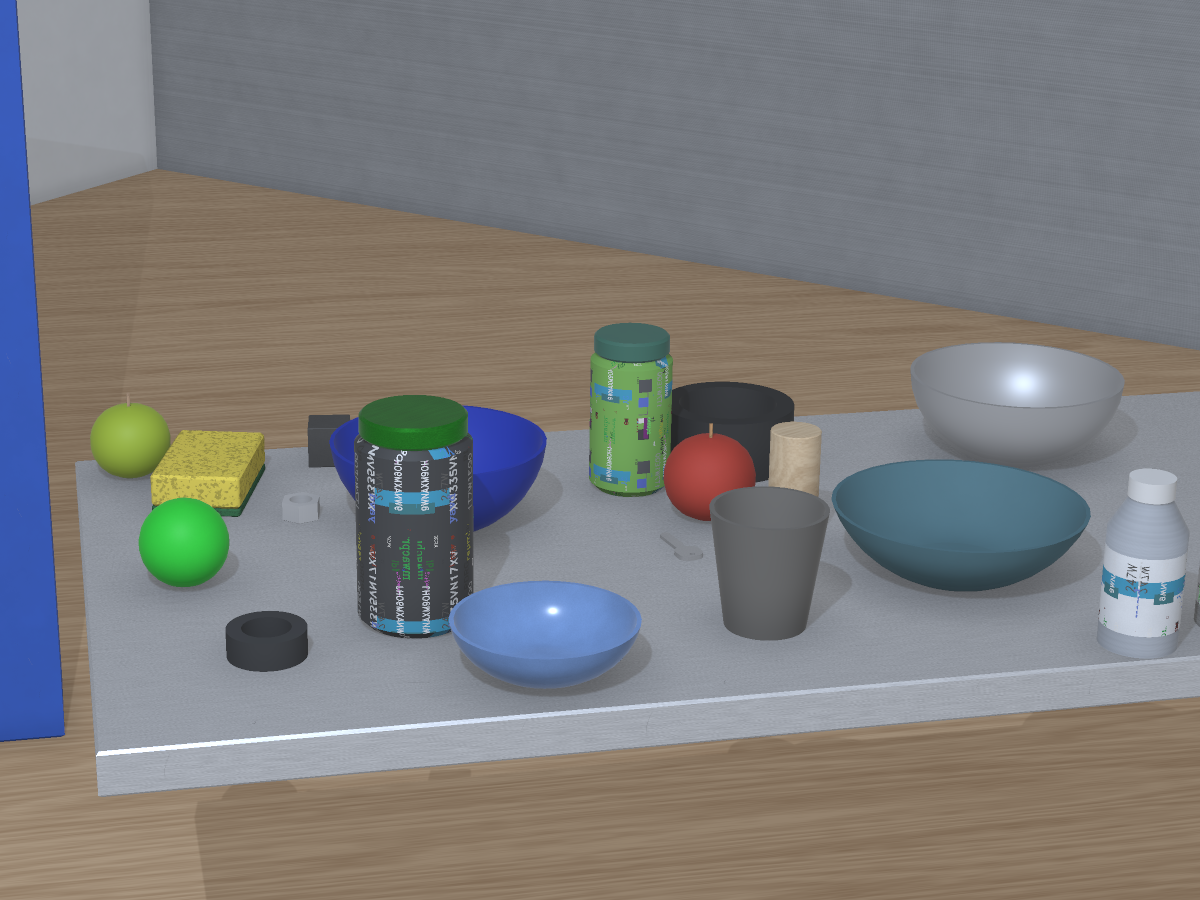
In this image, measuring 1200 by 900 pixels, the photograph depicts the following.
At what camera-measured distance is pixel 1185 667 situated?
5.164 feet

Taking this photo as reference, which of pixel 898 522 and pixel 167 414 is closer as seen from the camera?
pixel 898 522

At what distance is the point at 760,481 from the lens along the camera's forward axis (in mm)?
1862

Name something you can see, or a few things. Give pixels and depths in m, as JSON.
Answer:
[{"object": "jar", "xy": [413, 514], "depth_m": 1.547}, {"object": "key", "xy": [681, 548], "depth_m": 1.725}]

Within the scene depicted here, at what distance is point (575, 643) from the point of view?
5.138 ft

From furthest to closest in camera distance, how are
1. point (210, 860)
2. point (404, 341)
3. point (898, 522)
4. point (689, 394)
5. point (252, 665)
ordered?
point (404, 341)
point (210, 860)
point (689, 394)
point (898, 522)
point (252, 665)

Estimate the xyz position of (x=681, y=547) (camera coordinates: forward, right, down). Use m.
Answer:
(1.727, 0.058, 0.069)

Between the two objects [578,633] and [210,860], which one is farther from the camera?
[210,860]

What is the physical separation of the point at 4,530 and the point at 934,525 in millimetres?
1410

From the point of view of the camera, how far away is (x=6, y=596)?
2.84m

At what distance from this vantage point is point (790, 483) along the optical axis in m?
1.72

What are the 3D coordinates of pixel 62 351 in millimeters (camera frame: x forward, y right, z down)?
(4331, -954, -175)

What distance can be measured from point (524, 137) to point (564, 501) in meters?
3.33

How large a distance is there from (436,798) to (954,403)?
112.6 cm

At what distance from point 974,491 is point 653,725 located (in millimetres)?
381

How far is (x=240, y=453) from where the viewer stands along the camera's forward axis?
1.82 meters

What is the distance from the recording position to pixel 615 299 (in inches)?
184.49

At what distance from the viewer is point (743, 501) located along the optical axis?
1.62 metres
